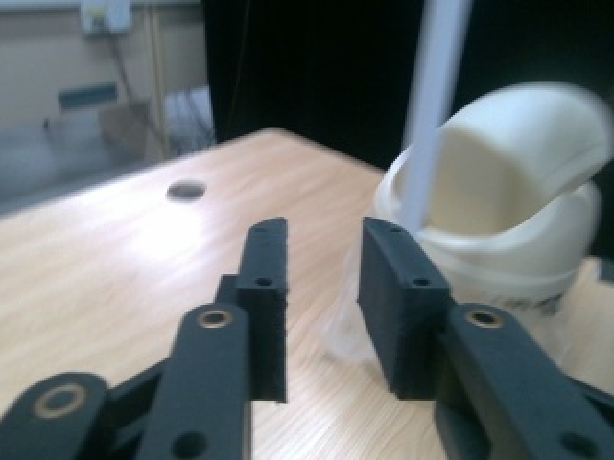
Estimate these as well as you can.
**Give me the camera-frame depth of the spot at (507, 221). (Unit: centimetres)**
25.6 cm

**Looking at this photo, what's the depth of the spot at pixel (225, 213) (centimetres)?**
50.4 cm

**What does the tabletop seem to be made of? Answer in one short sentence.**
It seems to be made of light-coloured wood or a wood-look laminate.

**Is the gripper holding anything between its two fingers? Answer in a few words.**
No, nothing between them.

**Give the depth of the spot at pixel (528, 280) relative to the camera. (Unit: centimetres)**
23.8 cm

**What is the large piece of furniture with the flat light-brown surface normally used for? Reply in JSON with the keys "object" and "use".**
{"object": "table", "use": "putting things on or working at"}

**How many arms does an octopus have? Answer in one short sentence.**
An octopus has eight arms.

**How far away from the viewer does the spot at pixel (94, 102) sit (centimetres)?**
144.5 cm

